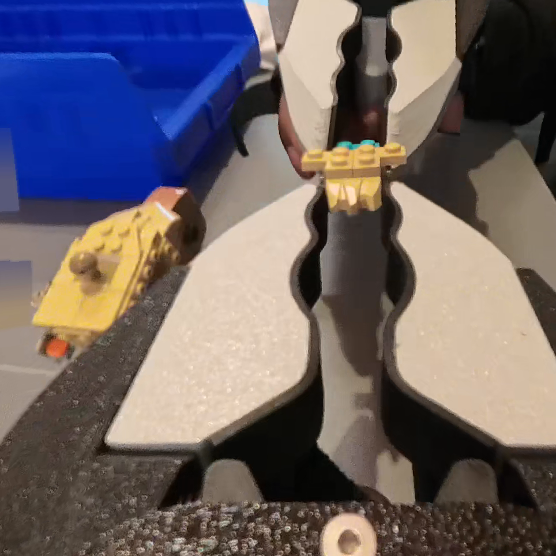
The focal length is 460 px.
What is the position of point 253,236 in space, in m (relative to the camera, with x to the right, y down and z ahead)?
(-0.004, -0.010, 0.105)

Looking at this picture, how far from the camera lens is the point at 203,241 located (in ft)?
0.970

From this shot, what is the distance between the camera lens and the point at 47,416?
75 millimetres

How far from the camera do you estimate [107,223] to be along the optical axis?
21.7 centimetres

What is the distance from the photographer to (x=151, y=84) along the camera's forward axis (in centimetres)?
47.0

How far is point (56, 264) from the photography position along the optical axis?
11.50 inches

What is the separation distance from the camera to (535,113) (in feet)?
1.159

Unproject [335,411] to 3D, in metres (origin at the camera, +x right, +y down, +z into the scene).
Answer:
(0.027, 0.054, 0.201)

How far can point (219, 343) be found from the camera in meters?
0.081

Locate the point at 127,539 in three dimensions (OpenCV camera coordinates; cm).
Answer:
(-1.5, 2.7, 5.6)

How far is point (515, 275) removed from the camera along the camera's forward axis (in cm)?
8.6

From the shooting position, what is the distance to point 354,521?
5.4 centimetres
